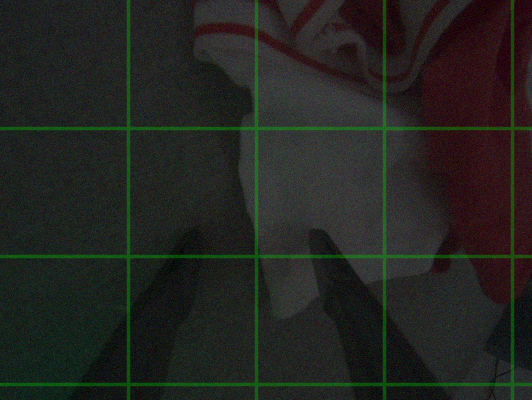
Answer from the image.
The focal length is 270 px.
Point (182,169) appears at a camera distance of 8.4 cm.
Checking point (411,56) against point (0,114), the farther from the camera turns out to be point (411,56).
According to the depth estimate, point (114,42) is 7.3 cm from the camera.
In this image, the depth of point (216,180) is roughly 9.0 cm.
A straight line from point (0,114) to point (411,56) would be 13.0 cm long.
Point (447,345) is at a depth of 18.5 cm.
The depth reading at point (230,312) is 9.6 cm.
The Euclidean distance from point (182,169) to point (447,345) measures 20.8 cm.
